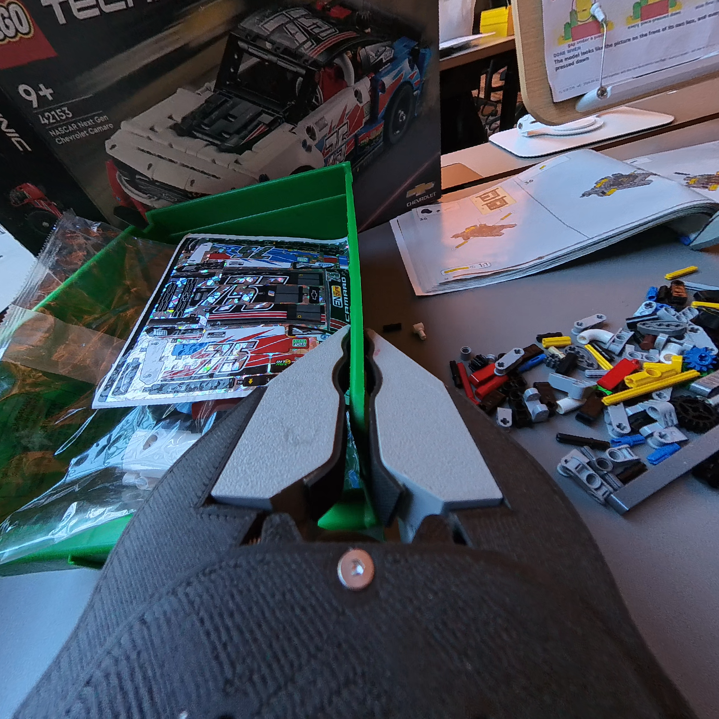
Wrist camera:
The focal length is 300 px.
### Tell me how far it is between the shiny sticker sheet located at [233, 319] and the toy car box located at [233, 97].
0.23 metres.

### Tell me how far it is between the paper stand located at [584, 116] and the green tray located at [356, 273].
0.45 metres.

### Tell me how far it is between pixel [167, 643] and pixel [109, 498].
0.14 metres.

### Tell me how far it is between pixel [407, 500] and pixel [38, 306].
0.25 metres.

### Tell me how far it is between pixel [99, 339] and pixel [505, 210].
0.41 metres.

